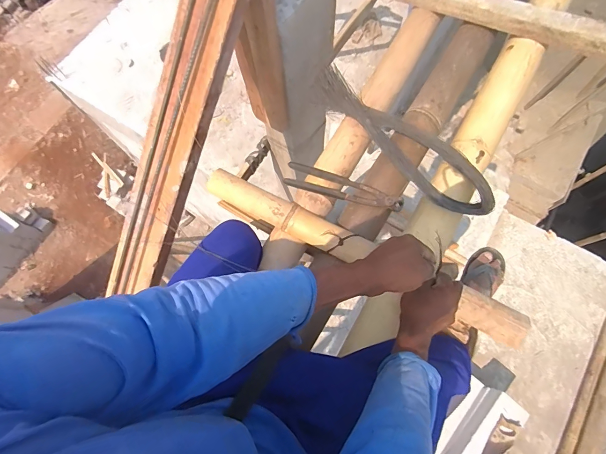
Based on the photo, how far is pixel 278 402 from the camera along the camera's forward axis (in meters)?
0.466

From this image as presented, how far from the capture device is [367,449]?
331 millimetres

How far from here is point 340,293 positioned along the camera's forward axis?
401 millimetres

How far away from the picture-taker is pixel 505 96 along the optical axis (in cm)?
68.4

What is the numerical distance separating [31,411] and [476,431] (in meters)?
2.504

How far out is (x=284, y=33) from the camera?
2.356 feet

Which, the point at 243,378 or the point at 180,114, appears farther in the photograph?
the point at 180,114

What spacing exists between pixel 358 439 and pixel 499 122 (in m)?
0.642

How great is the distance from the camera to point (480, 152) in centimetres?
65.3

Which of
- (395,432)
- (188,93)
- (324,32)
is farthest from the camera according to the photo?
(324,32)

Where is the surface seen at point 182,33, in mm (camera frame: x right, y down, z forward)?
(-203, -326, 578)

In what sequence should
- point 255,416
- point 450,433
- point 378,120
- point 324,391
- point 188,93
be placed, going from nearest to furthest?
point 255,416, point 324,391, point 188,93, point 378,120, point 450,433

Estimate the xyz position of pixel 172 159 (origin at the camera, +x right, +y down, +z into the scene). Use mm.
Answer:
(-246, -127, 646)

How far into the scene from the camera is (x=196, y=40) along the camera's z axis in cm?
56.8

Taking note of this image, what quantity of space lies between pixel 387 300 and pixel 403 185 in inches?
9.12

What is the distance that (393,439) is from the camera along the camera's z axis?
33.2 cm

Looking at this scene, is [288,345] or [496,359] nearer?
[288,345]

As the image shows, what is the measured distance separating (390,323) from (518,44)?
0.648 metres

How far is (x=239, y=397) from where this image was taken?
1.476 feet

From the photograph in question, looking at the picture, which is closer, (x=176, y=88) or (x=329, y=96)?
(x=176, y=88)

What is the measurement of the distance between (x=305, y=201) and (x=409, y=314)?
27.8cm

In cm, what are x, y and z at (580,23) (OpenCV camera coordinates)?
(54.0, -39.5, 66.6)

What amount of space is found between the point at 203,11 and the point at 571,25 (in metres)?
0.693
